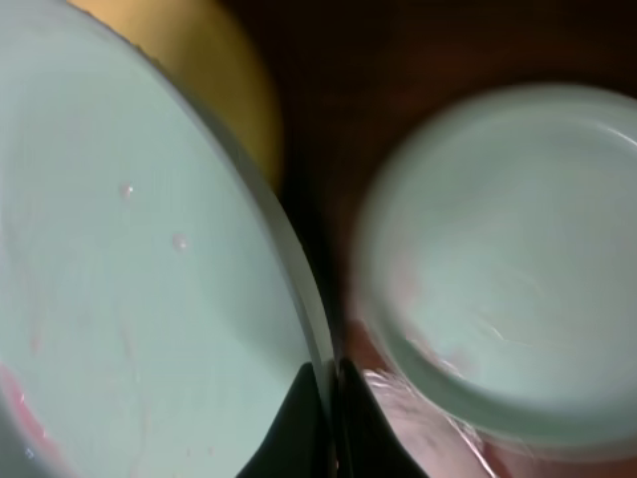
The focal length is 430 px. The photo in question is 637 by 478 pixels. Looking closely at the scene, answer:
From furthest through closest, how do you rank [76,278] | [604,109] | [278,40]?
[278,40]
[604,109]
[76,278]

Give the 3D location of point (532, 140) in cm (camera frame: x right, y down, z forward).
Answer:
(11.7, -5.4, 23.3)

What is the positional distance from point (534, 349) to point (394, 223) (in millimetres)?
106

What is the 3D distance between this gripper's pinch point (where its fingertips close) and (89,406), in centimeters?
10.5

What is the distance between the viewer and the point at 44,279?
6.01 inches

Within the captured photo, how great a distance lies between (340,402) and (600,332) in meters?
0.215

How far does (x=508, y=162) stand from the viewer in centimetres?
23.8

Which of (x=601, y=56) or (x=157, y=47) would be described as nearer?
(x=601, y=56)

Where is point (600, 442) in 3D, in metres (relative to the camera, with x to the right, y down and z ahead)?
(0.156, 0.113, 0.237)

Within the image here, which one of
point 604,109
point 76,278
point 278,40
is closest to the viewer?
point 76,278

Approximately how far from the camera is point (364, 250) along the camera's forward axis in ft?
0.878

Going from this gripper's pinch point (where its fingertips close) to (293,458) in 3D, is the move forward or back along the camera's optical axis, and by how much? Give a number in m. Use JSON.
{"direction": "back", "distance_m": 0.037}

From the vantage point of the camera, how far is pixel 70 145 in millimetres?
133

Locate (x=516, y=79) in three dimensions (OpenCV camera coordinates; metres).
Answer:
(0.109, -0.088, 0.236)

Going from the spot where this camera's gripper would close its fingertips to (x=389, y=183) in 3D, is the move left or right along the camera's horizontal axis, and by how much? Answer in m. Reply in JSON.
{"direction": "right", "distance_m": 0.043}

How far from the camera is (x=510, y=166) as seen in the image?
0.779 feet

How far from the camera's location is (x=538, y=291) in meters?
0.238

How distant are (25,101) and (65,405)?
10.8 centimetres

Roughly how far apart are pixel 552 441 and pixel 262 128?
0.255 metres

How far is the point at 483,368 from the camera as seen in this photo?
250mm

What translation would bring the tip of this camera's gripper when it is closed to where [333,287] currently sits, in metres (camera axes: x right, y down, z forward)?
(0.010, -0.004, 0.180)

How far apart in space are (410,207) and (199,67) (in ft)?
0.555

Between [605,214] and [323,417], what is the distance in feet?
0.711

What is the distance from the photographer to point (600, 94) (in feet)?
0.735

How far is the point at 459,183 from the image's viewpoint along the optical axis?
0.246 metres

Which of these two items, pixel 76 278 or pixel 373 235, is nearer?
pixel 76 278

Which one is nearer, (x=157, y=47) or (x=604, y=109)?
(x=604, y=109)
